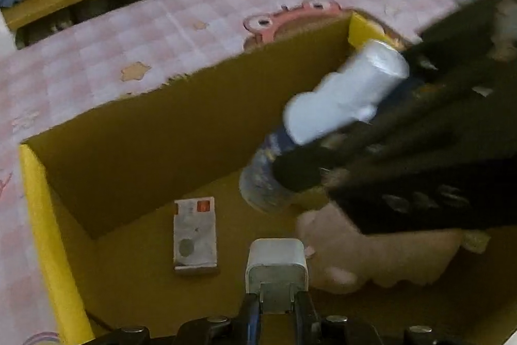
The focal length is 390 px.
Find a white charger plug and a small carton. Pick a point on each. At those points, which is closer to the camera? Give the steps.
White charger plug: at (277, 265), depth ≈ 13.8 cm
Small carton: at (194, 237), depth ≈ 26.7 cm
Comparison: 13.8 < 26.7
Answer: white charger plug
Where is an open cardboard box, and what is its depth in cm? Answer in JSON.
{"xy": [42, 193], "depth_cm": 17.9}
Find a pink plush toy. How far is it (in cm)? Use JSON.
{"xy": [383, 255], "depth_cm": 21.6}
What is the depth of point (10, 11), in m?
0.434
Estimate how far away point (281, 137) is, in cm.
16.4
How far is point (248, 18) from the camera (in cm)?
45.4
